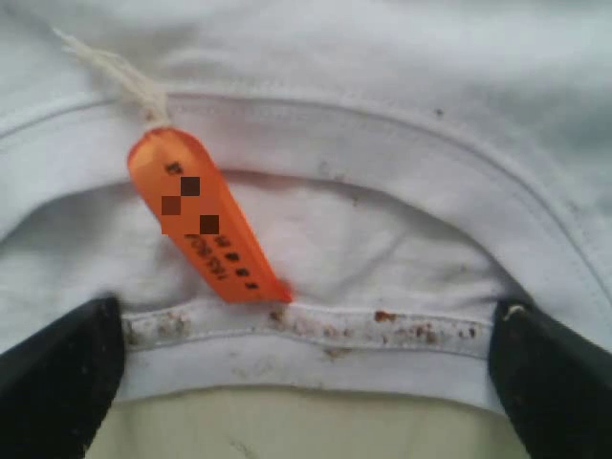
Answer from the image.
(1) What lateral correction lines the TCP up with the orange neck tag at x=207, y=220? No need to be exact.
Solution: Looks like 2 cm to the left.
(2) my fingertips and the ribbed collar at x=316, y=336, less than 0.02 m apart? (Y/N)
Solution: Y
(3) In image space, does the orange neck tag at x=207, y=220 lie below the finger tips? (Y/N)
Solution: N.
